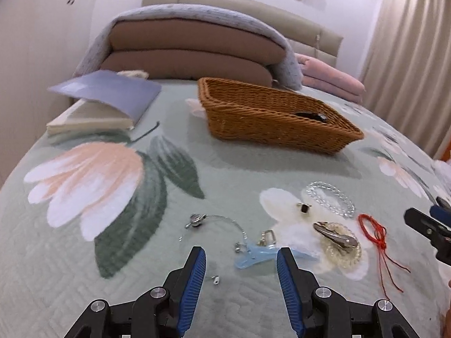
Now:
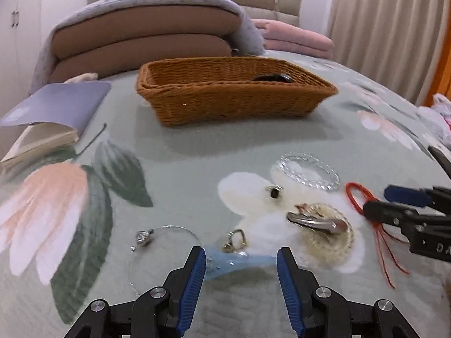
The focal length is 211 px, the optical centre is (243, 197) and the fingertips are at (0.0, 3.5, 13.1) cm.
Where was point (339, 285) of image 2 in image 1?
[345, 288]
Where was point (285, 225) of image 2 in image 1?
[309, 234]
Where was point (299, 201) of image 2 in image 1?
[322, 219]
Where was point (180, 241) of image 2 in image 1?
[227, 229]
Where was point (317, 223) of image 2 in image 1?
[335, 236]
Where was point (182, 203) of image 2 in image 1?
[229, 201]
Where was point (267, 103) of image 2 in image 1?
[304, 137]
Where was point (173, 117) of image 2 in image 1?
[224, 131]
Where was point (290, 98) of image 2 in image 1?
[323, 136]
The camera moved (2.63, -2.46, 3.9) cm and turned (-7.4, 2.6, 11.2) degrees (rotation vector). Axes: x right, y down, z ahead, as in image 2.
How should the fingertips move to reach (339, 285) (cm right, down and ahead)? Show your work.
Match in image 1: (345, 288)
Lens distortion: noticeable, but triangulation still works here
With the camera's turn undone = (345, 288) rotated by (7.4, -2.6, -11.2) degrees = (342, 237)
Parallax in y = 237 - 285 = -48 px
Pixels from centre = 237 - 197 = 40 px
Depth = (focal length * move down - pixels from centre * move ahead) / parallax = (211 * (-2.46) - 40 * 3.9) / (-48) = (-519.06 - 156) / (-48) = -675.06 / (-48) = 14.1 cm
Right of the camera: about 7.4 cm
Down from the camera: about 6.8 cm
Offset = (right, down, depth) - fingertips = (7.4, 6.8, 14.1) - (0.0, 3.5, 13.1) = (7.4, 3.3, 1.0) cm
Between the fingers? no
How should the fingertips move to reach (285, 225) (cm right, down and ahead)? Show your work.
Match in image 1: (309, 234)
Lens distortion: small
With the camera's turn undone = (309, 234) rotated by (7.4, -2.6, -11.2) degrees = (301, 194)
Parallax in y = 194 - 225 = -31 px
Pixels from centre = 194 - 197 = -3 px
Depth = (focal length * move down - pixels from centre * move ahead) / parallax = (211 * (-2.46) - (-3) * 3.9) / (-31) = (-519.06 - (-11.7)) / (-31) = -507.36 / (-31) = 16.4 cm
Right of the camera = (x - centre x) * depth / focal length = (285 - 243) * 16.4 / 211 = 3.3 cm
Down from the camera = (y - centre y) * depth / focal length = (225 - 197) * 16.4 / 211 = 2.2 cm
Offset = (right, down, depth) - fingertips = (3.3, 2.2, 16.4) - (0.0, 3.5, 13.1) = (3.3, -1.3, 3.3) cm
Between the fingers? no
